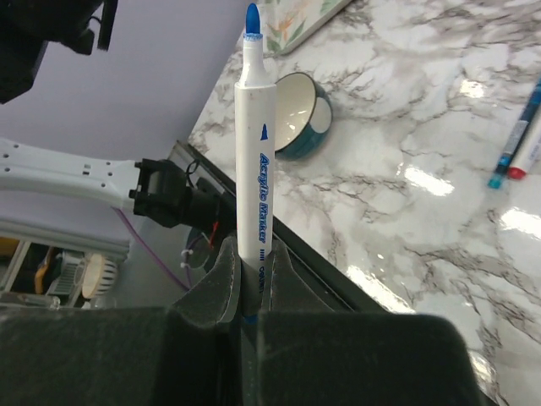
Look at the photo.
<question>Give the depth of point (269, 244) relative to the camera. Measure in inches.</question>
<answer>Roughly 4.6 inches from the viewpoint.</answer>
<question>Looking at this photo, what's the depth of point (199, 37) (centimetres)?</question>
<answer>Estimated at 70.9 centimetres.</answer>
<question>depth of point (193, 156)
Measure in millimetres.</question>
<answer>About 703 millimetres.</answer>
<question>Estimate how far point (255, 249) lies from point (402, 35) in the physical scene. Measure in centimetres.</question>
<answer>About 39.7 centimetres apart.</answer>
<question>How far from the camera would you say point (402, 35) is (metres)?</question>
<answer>It's 0.401 metres away.</answer>
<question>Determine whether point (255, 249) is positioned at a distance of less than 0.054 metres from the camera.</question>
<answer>No</answer>
